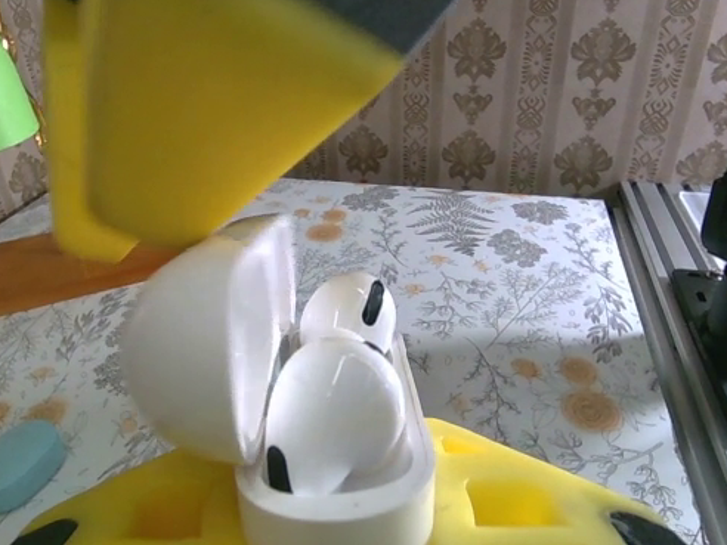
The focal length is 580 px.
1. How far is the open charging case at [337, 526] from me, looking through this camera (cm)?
~5.3 cm
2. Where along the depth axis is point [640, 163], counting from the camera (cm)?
~71.2 cm
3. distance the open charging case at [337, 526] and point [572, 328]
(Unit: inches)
~18.8 in
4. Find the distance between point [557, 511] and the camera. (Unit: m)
~0.066 m
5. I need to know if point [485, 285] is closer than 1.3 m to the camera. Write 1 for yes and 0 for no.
1
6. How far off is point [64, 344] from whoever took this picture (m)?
~0.483 m
